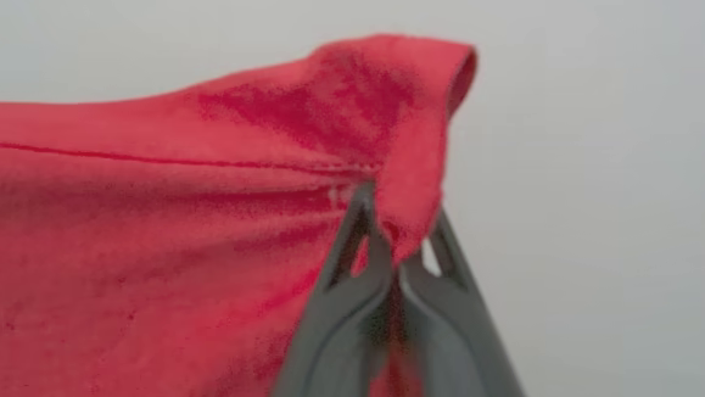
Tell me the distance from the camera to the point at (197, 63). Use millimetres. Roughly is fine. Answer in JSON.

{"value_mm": 473}

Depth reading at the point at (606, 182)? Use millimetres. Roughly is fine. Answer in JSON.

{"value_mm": 423}

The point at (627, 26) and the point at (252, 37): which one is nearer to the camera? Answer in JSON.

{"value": "point at (627, 26)"}

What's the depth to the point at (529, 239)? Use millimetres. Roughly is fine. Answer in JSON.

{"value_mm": 458}

